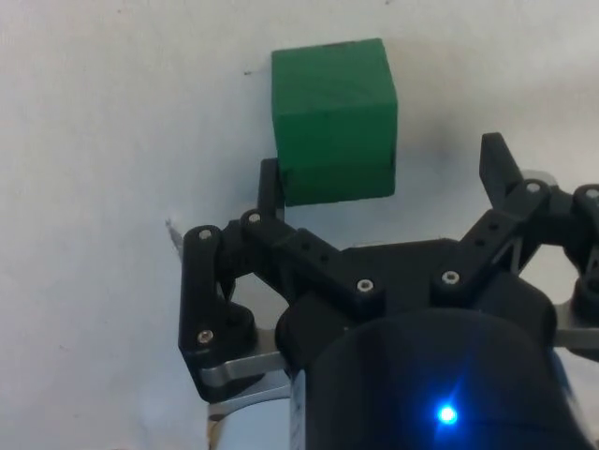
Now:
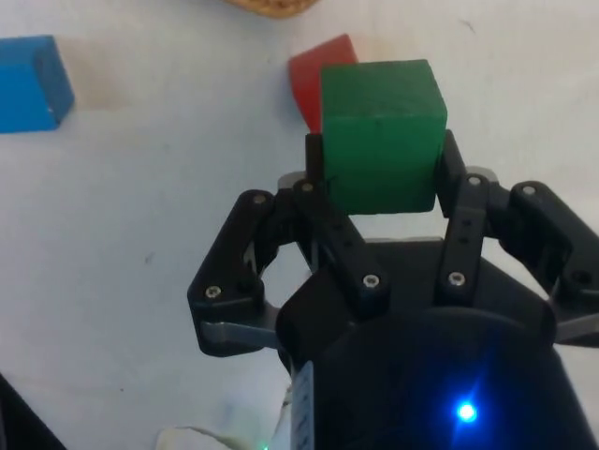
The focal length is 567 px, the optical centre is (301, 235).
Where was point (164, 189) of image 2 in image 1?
out of view
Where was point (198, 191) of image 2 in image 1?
out of view
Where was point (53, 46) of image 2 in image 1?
out of view
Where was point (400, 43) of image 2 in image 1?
out of view
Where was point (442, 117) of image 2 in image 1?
moved
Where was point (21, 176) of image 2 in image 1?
out of view
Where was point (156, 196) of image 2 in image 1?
out of view
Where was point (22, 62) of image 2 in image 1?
out of view
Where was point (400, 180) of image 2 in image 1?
moved
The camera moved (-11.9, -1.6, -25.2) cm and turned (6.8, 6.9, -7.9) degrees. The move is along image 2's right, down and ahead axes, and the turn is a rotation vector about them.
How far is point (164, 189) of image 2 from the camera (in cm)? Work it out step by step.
Same point in image 1: out of view, so can't triangulate
Depth ≈ 49.7 cm
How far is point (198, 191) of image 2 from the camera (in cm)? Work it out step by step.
Same point in image 1: out of view, so can't triangulate
Depth ≈ 50.0 cm
